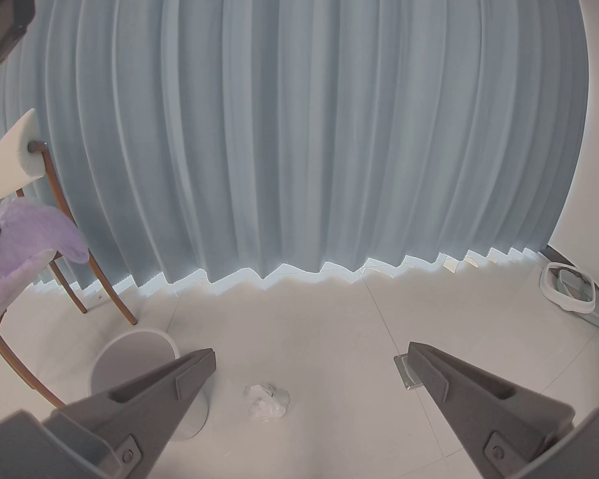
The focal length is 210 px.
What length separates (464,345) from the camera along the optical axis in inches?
21.47

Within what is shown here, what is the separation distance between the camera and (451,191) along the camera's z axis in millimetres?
729

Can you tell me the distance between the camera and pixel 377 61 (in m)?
0.502

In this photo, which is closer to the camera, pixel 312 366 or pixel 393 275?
pixel 312 366

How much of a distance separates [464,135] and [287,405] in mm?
1071

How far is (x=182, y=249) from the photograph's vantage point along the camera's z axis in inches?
32.98

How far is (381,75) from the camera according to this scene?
52.1cm

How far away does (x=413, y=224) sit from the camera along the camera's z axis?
0.815 meters

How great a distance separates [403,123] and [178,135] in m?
0.733

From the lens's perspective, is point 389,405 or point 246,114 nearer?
point 389,405

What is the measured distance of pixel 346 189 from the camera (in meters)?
0.752

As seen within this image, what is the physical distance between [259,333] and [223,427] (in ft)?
1.041

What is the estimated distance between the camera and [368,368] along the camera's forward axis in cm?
53.7

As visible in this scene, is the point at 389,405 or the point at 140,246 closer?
the point at 389,405

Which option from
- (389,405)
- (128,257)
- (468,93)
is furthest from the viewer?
(128,257)

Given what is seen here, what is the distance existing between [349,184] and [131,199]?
2.822 ft

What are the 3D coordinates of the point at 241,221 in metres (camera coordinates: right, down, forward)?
(-0.230, -0.072, 0.819)

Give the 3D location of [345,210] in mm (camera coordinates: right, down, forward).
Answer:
(175, -113, 789)

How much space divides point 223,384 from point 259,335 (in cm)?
20.1

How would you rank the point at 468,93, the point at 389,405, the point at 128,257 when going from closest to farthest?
the point at 389,405
the point at 468,93
the point at 128,257

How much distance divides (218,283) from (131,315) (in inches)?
15.34

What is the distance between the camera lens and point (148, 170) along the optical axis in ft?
2.085

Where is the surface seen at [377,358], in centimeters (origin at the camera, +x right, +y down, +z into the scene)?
(23.7, 36.5, 56.5)
